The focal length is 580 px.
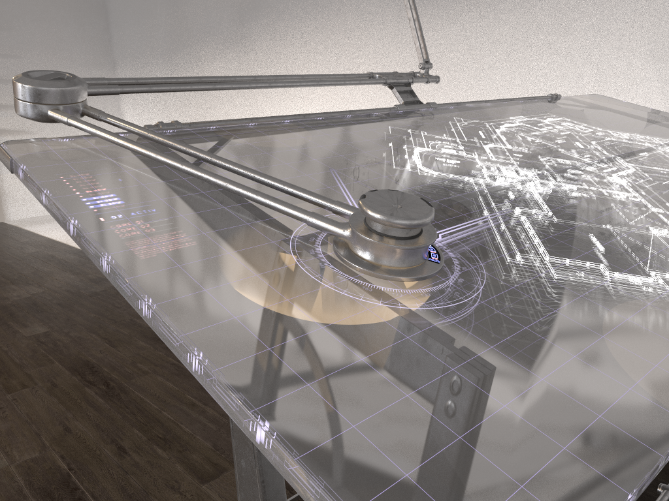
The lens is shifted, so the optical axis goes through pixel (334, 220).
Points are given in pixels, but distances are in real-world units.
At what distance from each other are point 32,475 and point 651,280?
1.62 meters

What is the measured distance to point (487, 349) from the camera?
0.57 metres

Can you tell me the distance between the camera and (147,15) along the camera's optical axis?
637cm

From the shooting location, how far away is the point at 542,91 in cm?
315

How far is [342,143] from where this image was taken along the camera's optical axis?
1143mm

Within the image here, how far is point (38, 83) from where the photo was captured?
3.20 ft

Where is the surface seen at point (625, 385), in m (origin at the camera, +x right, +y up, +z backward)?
(0.27, -0.16, -0.55)

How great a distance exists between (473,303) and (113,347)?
2200 millimetres

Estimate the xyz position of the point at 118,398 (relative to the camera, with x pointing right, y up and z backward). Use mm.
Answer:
(-751, -620, -2013)

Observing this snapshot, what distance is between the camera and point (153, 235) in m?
0.69

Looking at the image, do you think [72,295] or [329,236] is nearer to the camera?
[329,236]

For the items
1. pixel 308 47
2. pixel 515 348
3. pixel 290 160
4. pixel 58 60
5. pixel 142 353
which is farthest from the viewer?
pixel 58 60

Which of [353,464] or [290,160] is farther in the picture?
[290,160]

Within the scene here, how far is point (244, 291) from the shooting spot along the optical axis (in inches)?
23.7

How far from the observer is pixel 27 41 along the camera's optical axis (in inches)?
260

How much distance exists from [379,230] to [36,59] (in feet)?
23.6

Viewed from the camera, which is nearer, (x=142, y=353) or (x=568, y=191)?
(x=568, y=191)

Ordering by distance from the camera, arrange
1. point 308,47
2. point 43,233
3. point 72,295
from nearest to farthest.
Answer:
1. point 72,295
2. point 308,47
3. point 43,233

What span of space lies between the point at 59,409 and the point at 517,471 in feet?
6.30

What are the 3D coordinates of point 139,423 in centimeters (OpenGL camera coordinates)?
(-62, -64, -183)

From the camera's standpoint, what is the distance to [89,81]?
109cm

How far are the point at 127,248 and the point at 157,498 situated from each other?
107 centimetres

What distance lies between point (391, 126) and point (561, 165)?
38 centimetres
